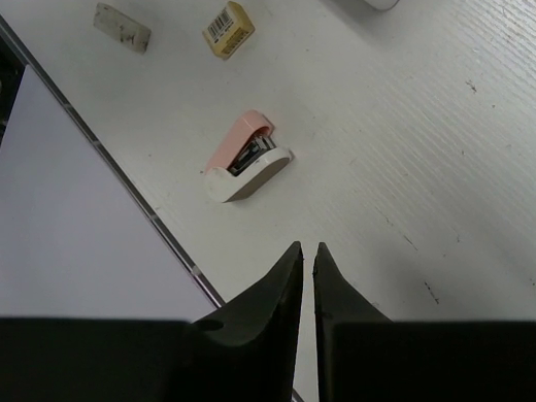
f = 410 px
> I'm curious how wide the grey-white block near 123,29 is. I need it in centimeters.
2.1 cm
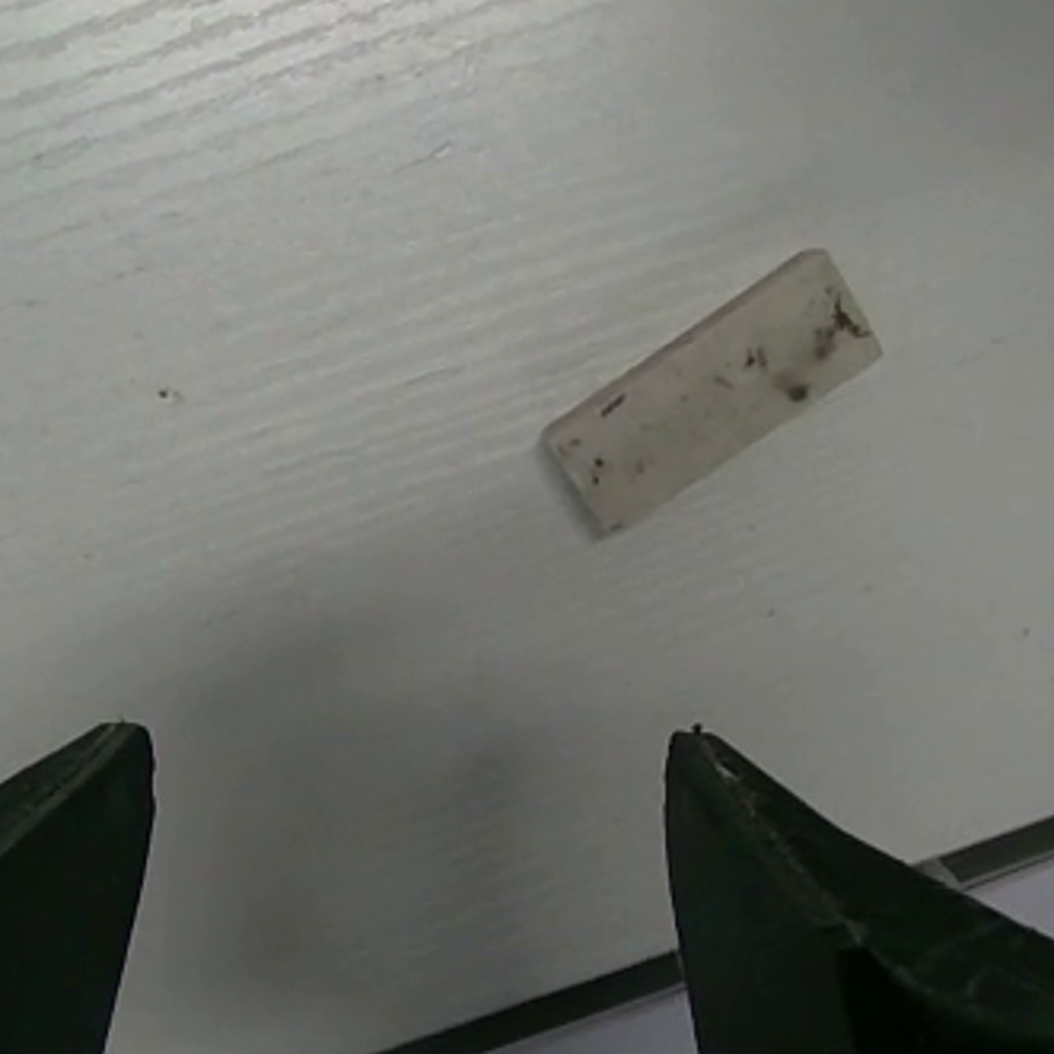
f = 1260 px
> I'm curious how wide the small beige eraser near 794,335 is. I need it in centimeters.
2.1 cm
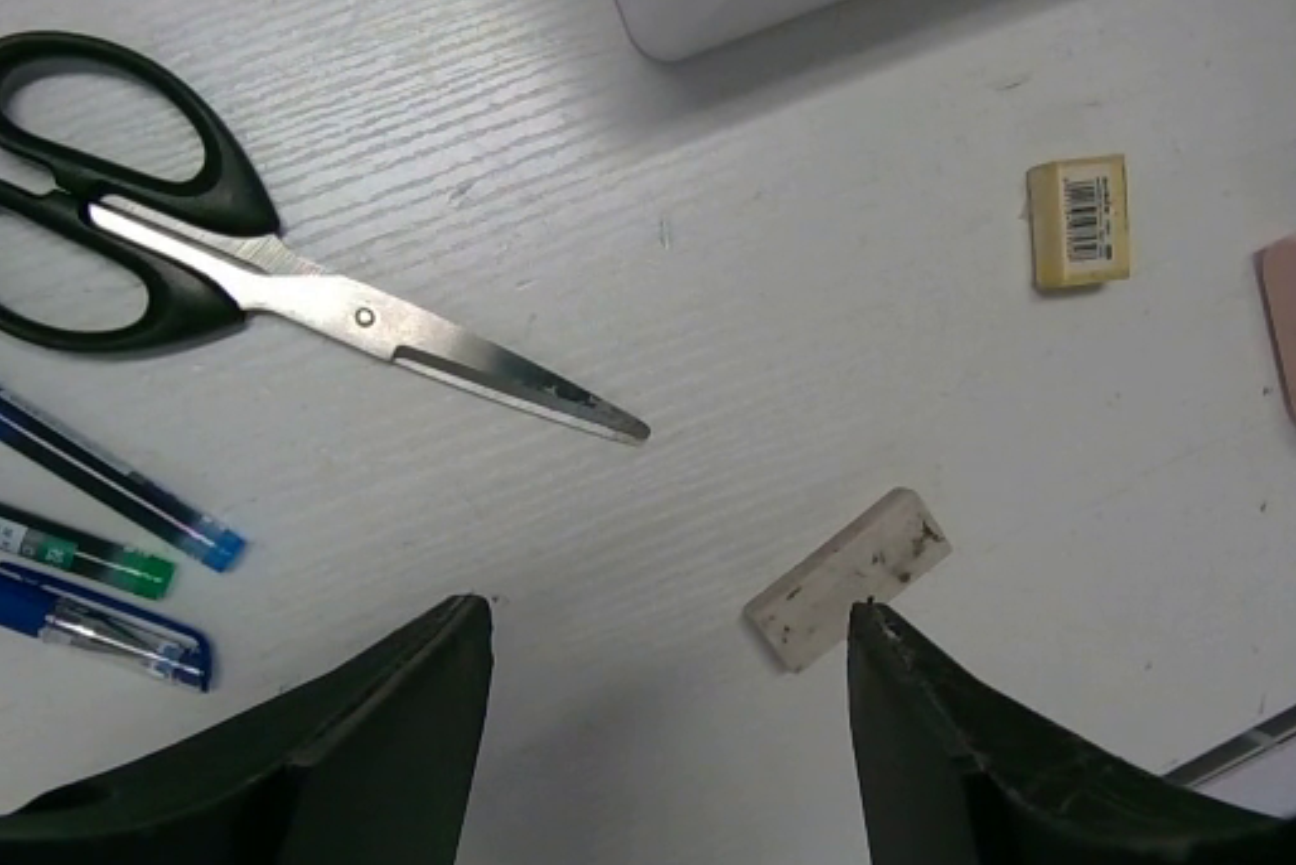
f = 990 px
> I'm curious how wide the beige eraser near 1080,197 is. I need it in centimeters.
2.5 cm
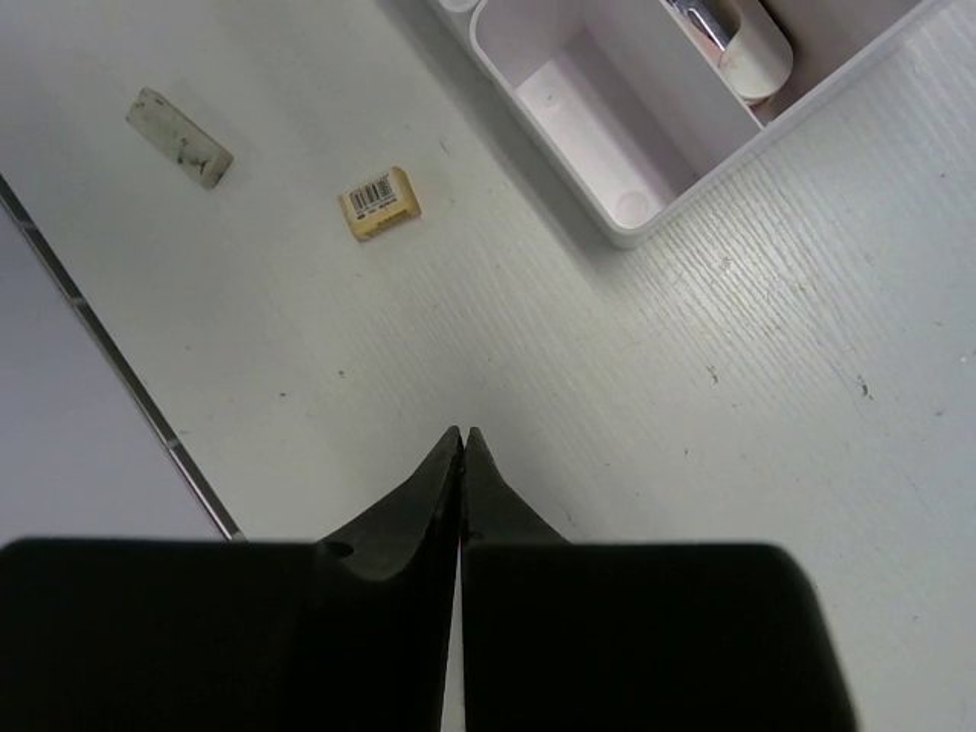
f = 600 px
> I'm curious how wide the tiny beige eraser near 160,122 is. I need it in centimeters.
2.1 cm
